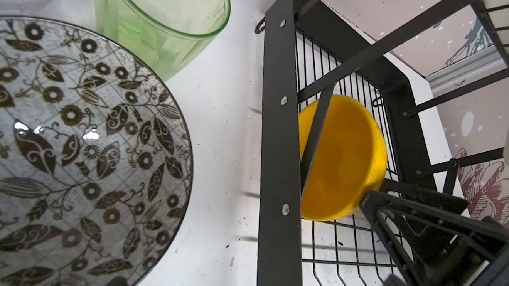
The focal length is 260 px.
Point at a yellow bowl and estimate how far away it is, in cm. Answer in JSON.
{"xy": [349, 165], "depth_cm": 23.6}
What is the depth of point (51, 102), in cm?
13.7
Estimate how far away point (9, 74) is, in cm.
11.7
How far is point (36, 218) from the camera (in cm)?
13.1
